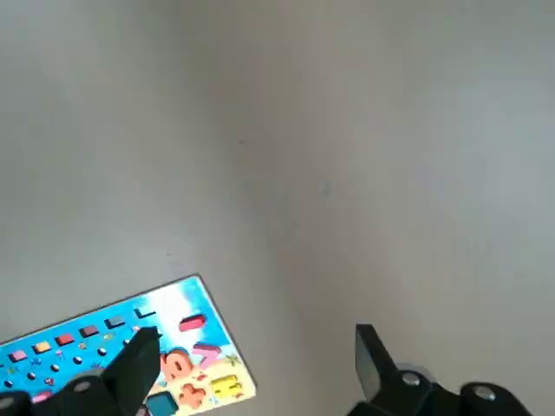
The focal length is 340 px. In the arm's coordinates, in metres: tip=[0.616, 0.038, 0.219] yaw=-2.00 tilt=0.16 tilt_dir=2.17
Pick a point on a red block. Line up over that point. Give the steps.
Red block: at (197, 321)
Where the gripper would land: (287, 210)
Offset right in the picture ≈ -0.110 m
Offset up in the picture ≈ -0.140 m
Picture right, in the arm's axes = (cos(yaw), sin(yaw)) = (cos(-2.00), sin(-2.00)) = (-0.416, -0.909)
Picture up, in the arm's axes = (-sin(yaw), cos(yaw)) = (0.909, -0.416)
Move = offset right × picture right + offset up × picture up = -0.110 × (-0.416, -0.909) + (-0.140) × (0.909, -0.416) = (-0.082, 0.158) m
Target = tip + move = (0.616, 0.038) + (-0.082, 0.158) = (0.534, 0.196) m
Distance to move = √((-0.082)² + 0.158²) = 0.178 m
Lined up before moving (within 0.02 m)? 0.178 ≥ 0.02, so no
